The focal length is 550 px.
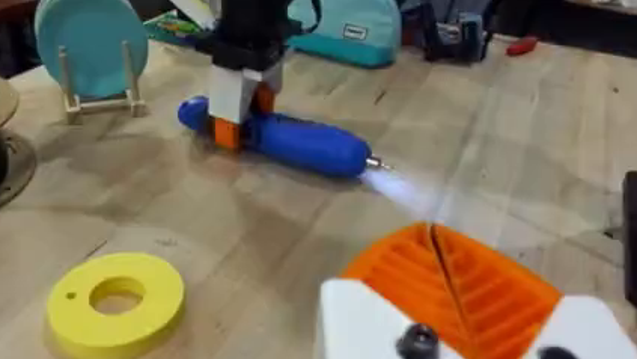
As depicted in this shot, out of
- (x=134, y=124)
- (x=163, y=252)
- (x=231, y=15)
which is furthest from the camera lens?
(x=134, y=124)

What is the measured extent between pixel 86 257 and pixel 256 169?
0.601 feet

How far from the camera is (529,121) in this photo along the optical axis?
0.66 meters

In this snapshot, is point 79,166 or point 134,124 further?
point 134,124

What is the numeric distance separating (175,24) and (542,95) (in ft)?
1.70

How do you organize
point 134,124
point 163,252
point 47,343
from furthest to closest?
point 134,124 → point 163,252 → point 47,343

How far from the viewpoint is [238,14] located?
1.560 feet

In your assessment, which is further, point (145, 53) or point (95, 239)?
point (145, 53)

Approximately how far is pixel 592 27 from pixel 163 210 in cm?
149.3

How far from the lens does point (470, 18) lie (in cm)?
80.1

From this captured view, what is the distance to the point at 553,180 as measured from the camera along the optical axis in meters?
0.55

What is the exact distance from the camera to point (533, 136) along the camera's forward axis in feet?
2.07

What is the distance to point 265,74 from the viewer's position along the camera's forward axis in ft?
1.67

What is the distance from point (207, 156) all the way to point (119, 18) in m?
0.19

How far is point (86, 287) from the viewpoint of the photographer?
0.36m

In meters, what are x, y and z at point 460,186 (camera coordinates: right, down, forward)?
(0.135, 0.007, 0.531)

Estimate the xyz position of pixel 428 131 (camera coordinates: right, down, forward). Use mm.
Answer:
(123, -53, 625)

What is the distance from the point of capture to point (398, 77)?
0.75 metres

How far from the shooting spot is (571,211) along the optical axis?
509 millimetres

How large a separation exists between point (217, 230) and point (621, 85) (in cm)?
61.7

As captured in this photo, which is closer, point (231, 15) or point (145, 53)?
point (231, 15)

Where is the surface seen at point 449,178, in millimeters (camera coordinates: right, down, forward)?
(128, 0, 544)

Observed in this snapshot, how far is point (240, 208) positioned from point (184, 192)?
5.7 centimetres
